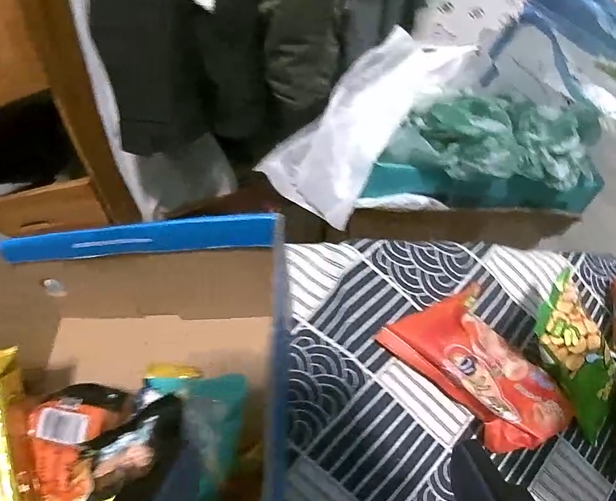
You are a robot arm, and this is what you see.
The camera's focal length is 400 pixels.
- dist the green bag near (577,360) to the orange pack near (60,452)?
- Approx. 0.347 meters.
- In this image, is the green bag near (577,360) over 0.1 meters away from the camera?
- Yes.
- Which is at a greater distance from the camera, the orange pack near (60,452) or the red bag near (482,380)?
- The red bag.
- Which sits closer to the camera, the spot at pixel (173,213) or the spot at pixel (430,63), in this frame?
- The spot at pixel (430,63).
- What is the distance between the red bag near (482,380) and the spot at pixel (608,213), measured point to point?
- Approx. 1.025 meters.
